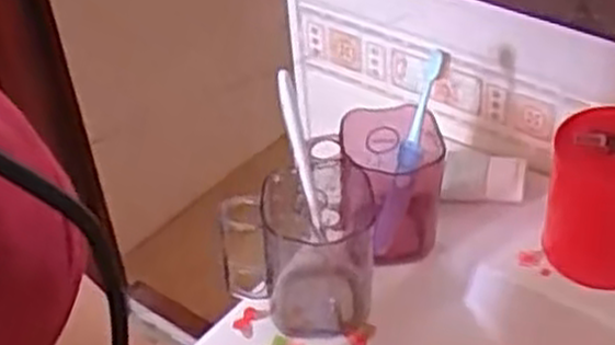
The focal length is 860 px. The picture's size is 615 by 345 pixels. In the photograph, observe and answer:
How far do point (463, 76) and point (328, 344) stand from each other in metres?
0.261

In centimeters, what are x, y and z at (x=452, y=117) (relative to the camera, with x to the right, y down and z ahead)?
(12.9, -4.9, 76.3)

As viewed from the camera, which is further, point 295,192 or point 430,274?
point 430,274

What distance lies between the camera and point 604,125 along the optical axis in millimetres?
620

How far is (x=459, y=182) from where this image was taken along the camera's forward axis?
2.325ft

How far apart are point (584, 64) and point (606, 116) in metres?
0.044

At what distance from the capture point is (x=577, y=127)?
615mm

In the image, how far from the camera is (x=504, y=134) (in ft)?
2.408

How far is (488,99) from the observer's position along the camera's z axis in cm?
72.6

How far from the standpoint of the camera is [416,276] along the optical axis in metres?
0.681

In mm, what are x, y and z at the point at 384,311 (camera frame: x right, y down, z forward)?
(60, 108, 678)

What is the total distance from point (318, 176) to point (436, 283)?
0.143 meters

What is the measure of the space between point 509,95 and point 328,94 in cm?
21.5

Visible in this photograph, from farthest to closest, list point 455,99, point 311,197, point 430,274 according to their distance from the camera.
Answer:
point 455,99
point 430,274
point 311,197

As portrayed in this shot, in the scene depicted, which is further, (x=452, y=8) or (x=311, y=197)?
(x=452, y=8)

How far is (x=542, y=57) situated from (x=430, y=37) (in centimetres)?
10.8

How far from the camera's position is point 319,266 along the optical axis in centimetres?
64.8

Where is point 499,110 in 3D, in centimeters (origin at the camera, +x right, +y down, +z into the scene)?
(16.4, -5.3, 72.6)

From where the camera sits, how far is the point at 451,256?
0.674 meters

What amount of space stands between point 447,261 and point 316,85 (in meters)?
0.268

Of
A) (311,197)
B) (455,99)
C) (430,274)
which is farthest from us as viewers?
(455,99)

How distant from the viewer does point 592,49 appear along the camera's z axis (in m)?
0.618
